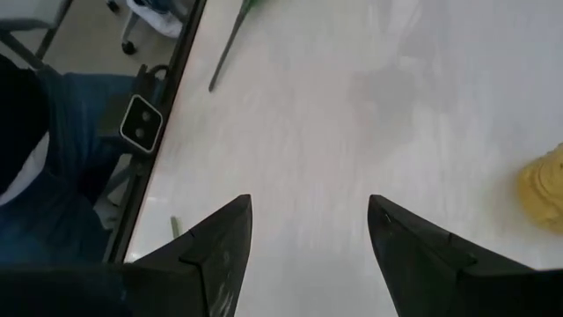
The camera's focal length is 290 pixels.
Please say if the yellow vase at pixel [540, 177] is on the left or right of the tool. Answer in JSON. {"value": "right"}
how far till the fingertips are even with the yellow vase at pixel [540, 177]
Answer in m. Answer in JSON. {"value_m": 0.082}
